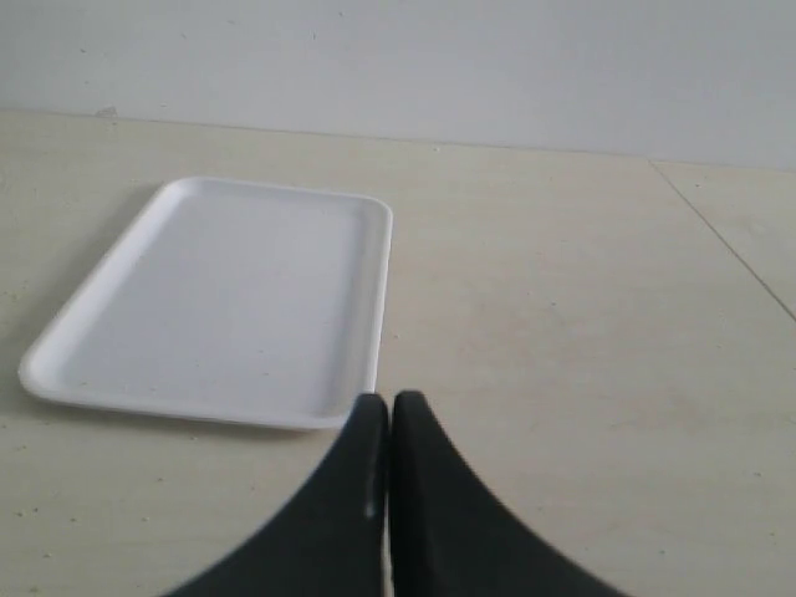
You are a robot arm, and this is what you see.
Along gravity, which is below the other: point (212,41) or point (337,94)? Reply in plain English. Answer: It's point (337,94).
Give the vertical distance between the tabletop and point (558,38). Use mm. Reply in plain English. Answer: It's 120 millimetres up.
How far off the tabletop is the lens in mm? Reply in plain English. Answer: The camera is at 268 millimetres.
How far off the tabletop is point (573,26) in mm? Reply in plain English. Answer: Its height is 133 millimetres.
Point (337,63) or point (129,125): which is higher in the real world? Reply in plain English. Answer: It's point (337,63).
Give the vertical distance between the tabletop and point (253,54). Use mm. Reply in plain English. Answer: Its height is 76 millimetres.
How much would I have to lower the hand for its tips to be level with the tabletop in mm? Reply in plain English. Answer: The drop is 173 millimetres.
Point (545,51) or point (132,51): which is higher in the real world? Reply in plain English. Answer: Point (545,51) is higher.
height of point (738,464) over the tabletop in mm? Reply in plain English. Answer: It's 0 millimetres up.
